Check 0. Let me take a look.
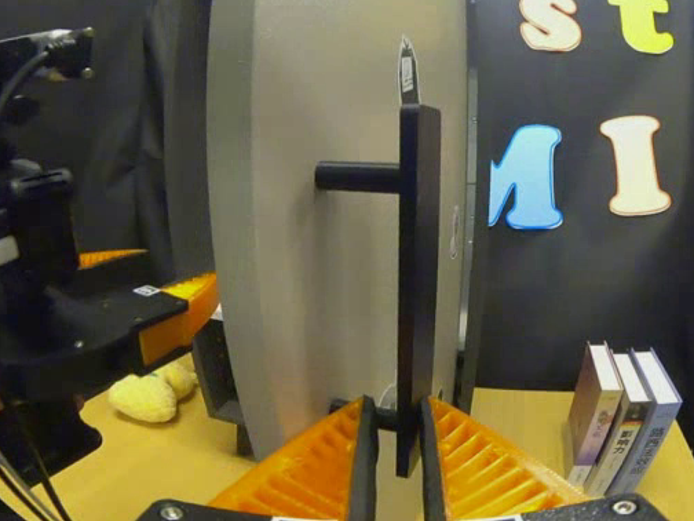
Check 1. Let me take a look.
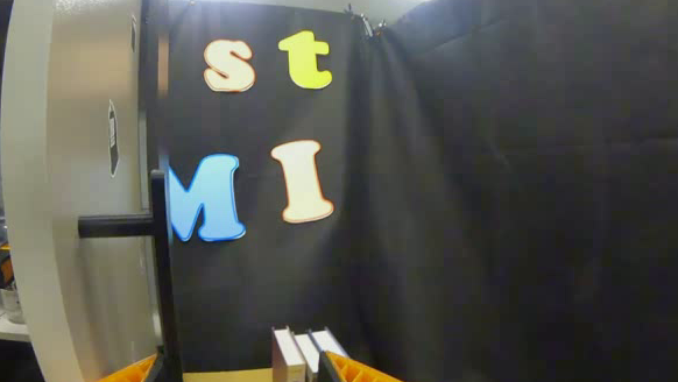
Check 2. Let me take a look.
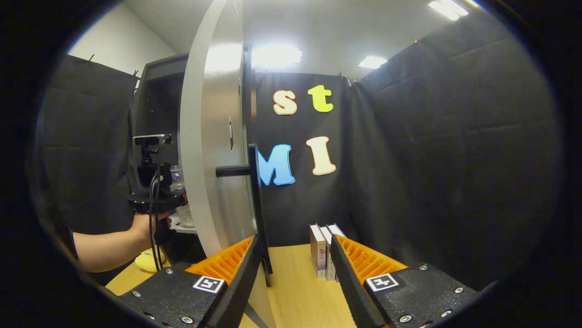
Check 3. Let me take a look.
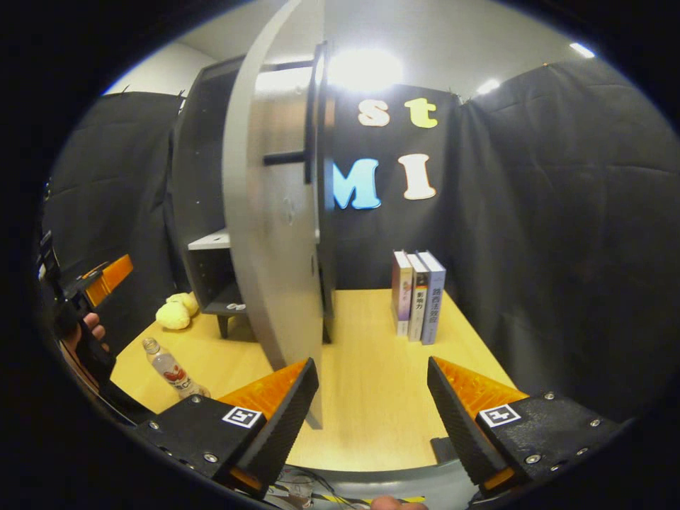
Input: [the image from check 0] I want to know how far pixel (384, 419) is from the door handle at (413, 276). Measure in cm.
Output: 6
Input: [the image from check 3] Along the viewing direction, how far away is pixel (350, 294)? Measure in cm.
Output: 85
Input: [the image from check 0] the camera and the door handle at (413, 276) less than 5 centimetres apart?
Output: no
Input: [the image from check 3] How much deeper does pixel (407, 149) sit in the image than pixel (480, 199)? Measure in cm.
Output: 16
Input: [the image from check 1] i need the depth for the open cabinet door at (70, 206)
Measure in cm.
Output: 10
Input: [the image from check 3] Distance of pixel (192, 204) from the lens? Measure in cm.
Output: 46
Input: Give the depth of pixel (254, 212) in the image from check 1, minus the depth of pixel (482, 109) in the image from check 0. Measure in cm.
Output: 67
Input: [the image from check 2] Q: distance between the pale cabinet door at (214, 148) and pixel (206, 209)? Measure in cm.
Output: 6
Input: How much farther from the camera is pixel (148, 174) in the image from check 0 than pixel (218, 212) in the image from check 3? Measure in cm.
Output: 35
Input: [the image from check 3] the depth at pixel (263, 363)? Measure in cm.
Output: 50
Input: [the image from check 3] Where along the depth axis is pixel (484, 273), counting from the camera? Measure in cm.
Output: 84
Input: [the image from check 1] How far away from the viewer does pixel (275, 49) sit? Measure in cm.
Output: 125
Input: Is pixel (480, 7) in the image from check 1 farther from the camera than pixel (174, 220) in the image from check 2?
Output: yes
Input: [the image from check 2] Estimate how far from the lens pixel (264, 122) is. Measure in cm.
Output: 115
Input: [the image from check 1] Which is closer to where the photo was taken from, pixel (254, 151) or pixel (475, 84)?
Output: pixel (475, 84)
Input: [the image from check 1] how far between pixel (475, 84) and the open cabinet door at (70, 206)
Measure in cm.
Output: 100
